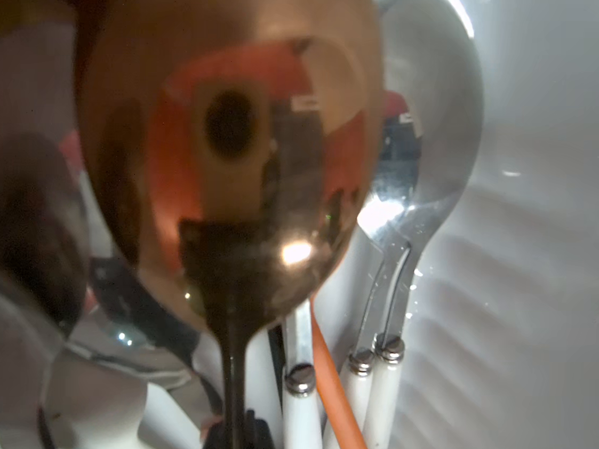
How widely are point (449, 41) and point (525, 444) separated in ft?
0.34

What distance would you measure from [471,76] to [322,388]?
0.276ft

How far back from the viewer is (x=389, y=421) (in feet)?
0.46

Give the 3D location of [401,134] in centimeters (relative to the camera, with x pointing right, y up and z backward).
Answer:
(2.3, 2.0, -9.1)

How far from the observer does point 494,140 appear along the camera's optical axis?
0.10m

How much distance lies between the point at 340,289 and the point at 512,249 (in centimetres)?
4.5

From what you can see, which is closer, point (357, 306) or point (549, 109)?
point (549, 109)

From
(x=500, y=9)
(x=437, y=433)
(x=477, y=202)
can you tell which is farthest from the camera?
(x=437, y=433)

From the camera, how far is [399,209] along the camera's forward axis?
0.10 meters

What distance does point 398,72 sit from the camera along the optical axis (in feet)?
0.28

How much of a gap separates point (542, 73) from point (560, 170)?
0.065 feet

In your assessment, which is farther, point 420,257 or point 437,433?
point 437,433

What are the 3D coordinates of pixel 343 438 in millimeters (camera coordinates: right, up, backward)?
(13, -66, -120)

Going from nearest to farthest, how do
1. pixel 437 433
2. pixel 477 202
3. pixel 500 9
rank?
1. pixel 500 9
2. pixel 477 202
3. pixel 437 433

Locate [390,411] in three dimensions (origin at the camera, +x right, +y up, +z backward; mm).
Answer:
(32, -64, -137)

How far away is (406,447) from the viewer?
0.15m

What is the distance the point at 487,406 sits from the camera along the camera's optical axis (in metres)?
0.12

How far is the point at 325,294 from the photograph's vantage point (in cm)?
11.4

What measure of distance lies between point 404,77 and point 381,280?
53 mm

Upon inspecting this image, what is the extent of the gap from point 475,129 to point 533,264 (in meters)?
0.03

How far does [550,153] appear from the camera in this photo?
90mm

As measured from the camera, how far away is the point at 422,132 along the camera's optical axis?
0.09m

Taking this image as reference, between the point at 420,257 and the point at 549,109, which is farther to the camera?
the point at 420,257
